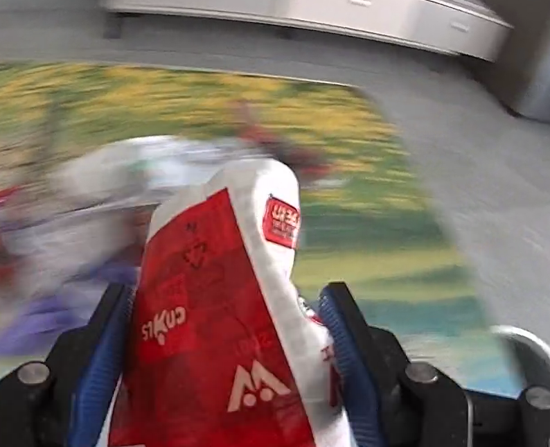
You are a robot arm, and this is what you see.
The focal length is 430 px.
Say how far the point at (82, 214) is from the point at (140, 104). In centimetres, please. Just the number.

16.1

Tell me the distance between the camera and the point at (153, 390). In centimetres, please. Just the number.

8.8

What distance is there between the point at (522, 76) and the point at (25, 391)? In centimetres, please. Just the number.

221.9

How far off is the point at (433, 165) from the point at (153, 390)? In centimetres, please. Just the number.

138.5

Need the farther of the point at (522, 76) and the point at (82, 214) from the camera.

point at (522, 76)

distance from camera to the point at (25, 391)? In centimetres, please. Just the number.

6.5

